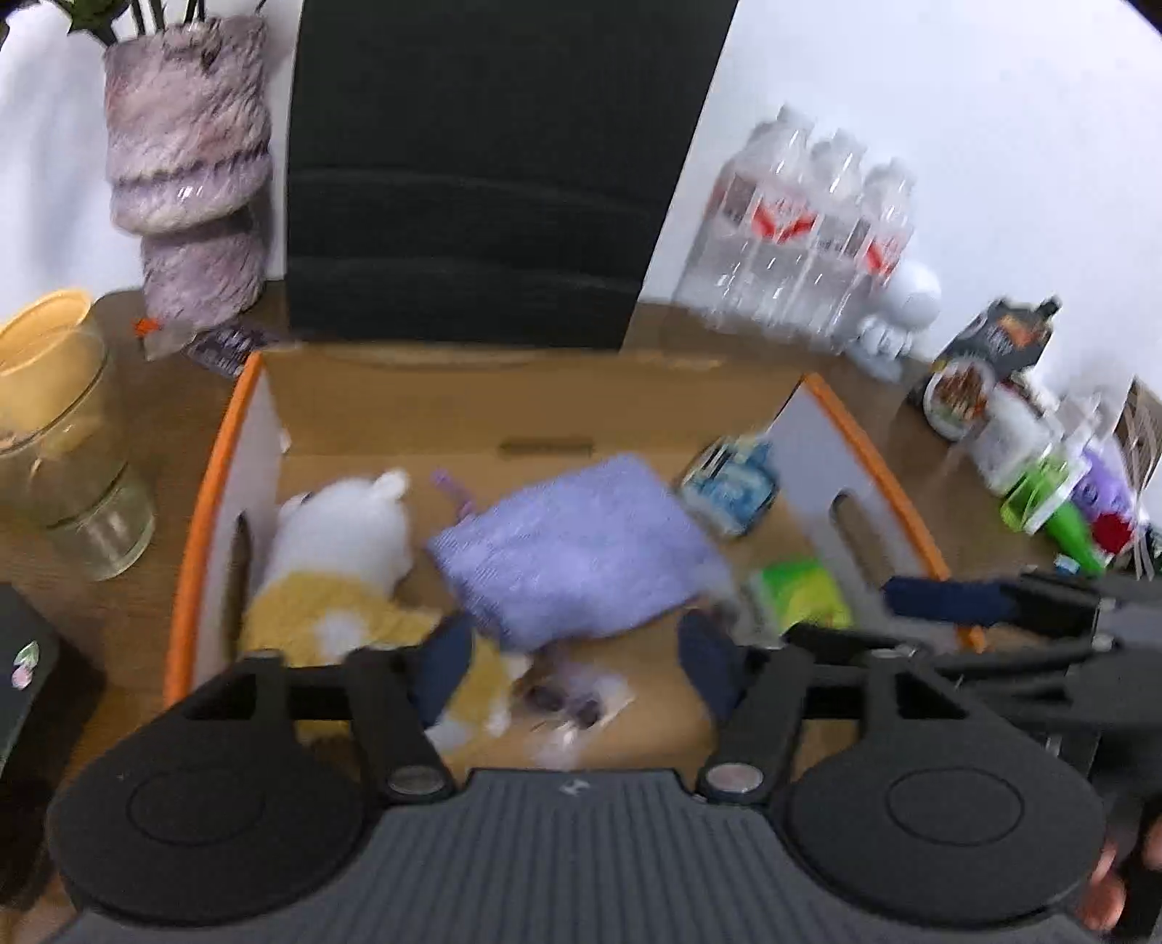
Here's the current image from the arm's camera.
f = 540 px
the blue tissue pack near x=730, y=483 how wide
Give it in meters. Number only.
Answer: 0.056
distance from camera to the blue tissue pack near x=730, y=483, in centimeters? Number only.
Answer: 32.2
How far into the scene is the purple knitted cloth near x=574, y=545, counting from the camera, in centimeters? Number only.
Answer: 26.5
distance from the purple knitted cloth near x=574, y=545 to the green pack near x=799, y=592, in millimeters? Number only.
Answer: 122
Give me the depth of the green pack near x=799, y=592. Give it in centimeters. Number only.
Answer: 26.8
